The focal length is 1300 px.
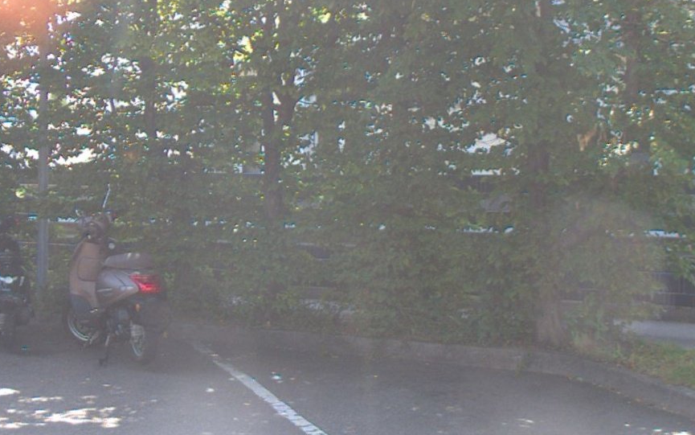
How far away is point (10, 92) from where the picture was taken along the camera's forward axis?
14.0 meters

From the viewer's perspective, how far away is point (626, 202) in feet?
31.5

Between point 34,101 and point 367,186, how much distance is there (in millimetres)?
4765

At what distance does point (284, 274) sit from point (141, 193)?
1.58 meters

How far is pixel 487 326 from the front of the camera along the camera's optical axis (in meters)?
10.6

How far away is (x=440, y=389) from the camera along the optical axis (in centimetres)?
932

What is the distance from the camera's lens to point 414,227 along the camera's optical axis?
36.3ft

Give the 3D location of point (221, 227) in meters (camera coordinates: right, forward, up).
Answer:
(-1.19, 12.19, -0.09)

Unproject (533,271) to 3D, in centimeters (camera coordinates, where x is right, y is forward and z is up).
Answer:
(147, 1053, -41)

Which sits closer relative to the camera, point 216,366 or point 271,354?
point 216,366

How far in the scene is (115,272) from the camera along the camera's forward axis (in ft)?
33.0

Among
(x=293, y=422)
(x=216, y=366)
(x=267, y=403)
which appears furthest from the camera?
(x=216, y=366)

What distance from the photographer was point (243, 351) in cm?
1098

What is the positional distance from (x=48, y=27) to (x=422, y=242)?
386cm

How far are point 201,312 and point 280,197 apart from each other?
4.29ft

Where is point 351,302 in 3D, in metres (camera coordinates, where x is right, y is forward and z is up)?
(0.03, 11.95, -0.74)

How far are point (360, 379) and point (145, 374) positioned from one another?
5.31 feet

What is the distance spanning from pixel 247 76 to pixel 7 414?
4.46 meters

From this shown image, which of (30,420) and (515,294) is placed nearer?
(30,420)

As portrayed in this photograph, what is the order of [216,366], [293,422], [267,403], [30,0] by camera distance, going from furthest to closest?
[30,0], [216,366], [267,403], [293,422]

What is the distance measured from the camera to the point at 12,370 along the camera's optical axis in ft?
32.9

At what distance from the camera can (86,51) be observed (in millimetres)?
13043

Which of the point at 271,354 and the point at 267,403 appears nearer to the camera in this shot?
the point at 267,403
